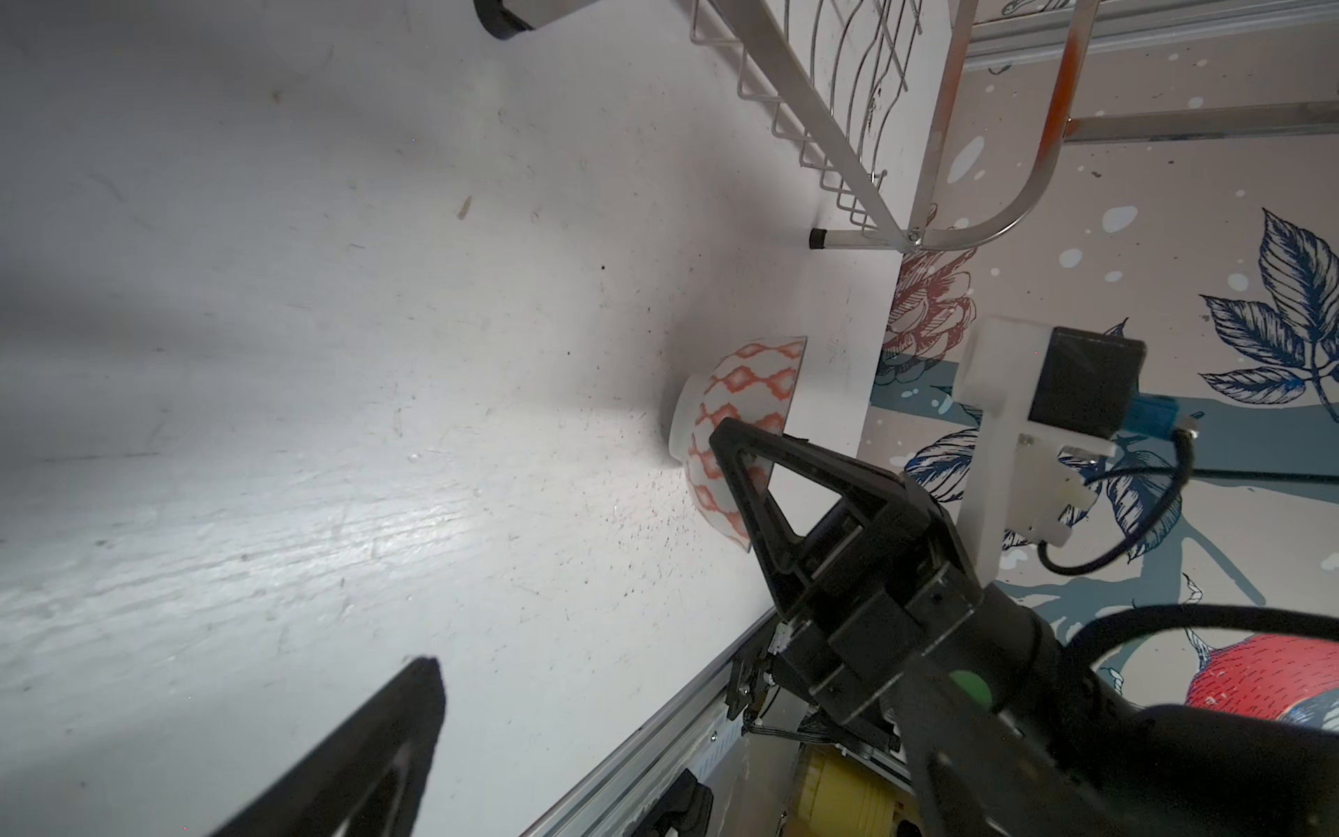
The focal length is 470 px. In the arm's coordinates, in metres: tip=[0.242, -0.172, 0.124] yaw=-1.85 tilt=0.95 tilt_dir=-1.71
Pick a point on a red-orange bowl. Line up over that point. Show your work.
Red-orange bowl: at (754, 377)
Spot straight below the gripper: (383, 501)
Offset right in the picture ≈ 0.148 m
Offset up in the picture ≈ 0.015 m
Picture right, in the arm's axes = (cos(yaw), sin(yaw)) = (cos(-1.85), sin(-1.85)) = (-0.276, -0.961)
Picture up, in the arm's axes = (-sin(yaw), cos(yaw)) = (0.961, -0.276)
Move = offset right × picture right + offset up × picture up = 0.148 × (-0.276, -0.961) + 0.015 × (0.961, -0.276) = (-0.026, -0.146) m
Goal = tip + move = (0.242, -0.172) + (-0.026, -0.146) = (0.216, -0.318) m
Length of the move = √((-0.026)² + (-0.146)²) = 0.148 m
Lined up to begin with (within 0.02 m)? 0.148 ≥ 0.02, so no
